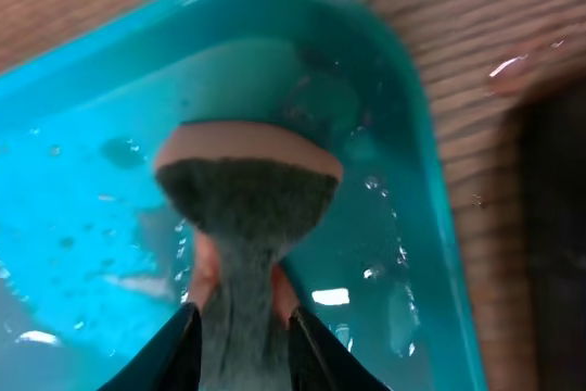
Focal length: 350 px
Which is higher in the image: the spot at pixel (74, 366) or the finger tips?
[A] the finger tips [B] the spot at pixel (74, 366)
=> [A] the finger tips
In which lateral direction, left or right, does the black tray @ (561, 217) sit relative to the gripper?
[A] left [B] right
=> [B] right
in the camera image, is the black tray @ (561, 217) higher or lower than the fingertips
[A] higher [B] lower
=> [A] higher
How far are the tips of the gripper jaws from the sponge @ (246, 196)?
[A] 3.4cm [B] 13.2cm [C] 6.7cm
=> [A] 3.4cm
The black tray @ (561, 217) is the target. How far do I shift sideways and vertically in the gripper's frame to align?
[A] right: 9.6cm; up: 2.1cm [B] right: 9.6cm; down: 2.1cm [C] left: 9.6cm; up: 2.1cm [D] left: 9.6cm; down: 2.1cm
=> [A] right: 9.6cm; up: 2.1cm
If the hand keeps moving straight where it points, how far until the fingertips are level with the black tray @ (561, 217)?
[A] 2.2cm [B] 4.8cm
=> [A] 2.2cm
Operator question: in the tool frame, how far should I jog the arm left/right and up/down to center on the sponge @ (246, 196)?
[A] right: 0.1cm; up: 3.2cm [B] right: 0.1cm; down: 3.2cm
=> [A] right: 0.1cm; up: 3.2cm
